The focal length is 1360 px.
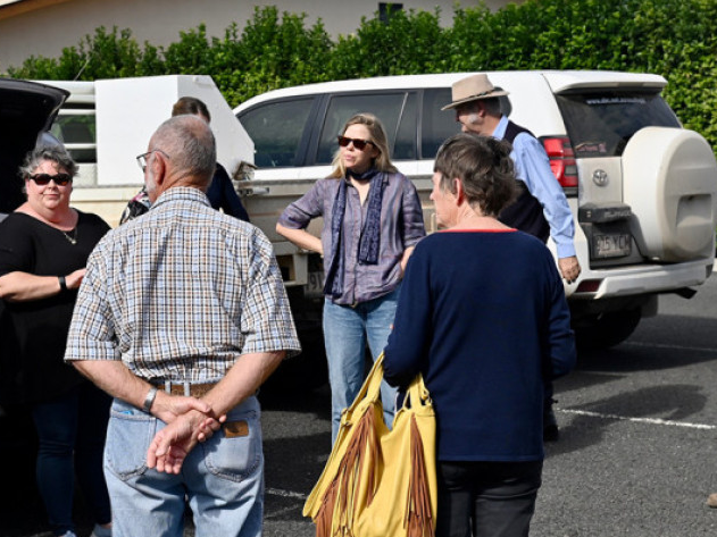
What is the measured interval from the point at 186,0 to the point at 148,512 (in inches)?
963

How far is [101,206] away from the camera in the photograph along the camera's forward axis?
7.81 meters

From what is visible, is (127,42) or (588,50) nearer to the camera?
(588,50)

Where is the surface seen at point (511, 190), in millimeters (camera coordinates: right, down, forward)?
(452, -231, 4033)

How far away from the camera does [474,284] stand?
3868mm

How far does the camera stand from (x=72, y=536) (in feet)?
19.7

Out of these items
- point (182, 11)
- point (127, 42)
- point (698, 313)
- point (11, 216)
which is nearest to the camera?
point (11, 216)

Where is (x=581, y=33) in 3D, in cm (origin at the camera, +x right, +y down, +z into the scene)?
(278, -293, 1714)

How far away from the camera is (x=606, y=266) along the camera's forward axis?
9698 mm

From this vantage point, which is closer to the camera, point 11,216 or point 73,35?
point 11,216

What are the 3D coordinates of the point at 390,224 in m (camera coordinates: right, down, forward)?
(0.16, -0.22, 6.76)

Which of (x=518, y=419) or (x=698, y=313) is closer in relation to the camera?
(x=518, y=419)

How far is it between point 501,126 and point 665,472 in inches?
81.3

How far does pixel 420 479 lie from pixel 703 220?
6839mm

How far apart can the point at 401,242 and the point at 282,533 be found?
1551mm

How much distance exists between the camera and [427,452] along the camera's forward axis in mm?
3857

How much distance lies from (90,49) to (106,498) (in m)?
18.6

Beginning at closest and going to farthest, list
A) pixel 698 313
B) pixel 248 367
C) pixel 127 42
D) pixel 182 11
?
pixel 248 367
pixel 698 313
pixel 127 42
pixel 182 11

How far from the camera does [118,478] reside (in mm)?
3714

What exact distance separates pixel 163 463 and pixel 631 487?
403 centimetres

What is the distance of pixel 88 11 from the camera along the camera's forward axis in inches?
1024

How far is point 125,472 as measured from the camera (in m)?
3.69

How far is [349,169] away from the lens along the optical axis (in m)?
6.82
